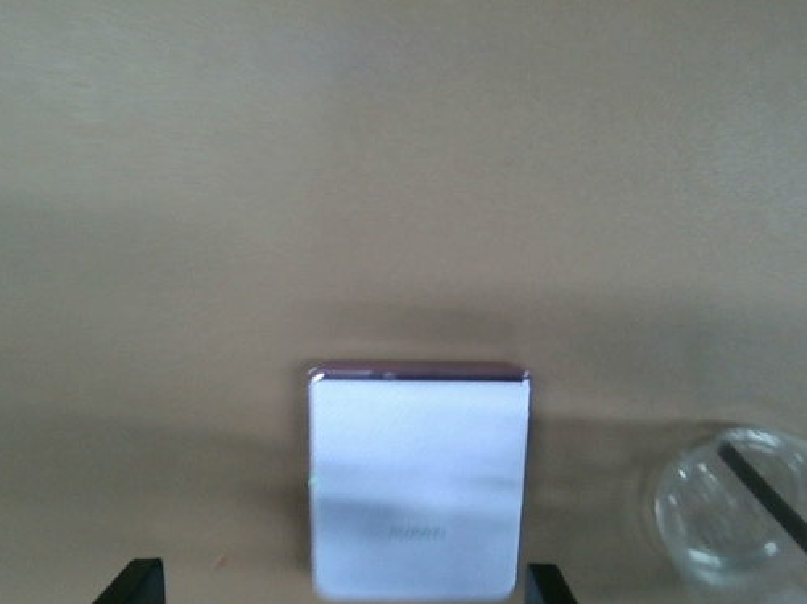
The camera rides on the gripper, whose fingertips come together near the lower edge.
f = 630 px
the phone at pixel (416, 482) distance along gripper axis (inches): 2.2
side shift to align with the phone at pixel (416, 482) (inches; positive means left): -0.8
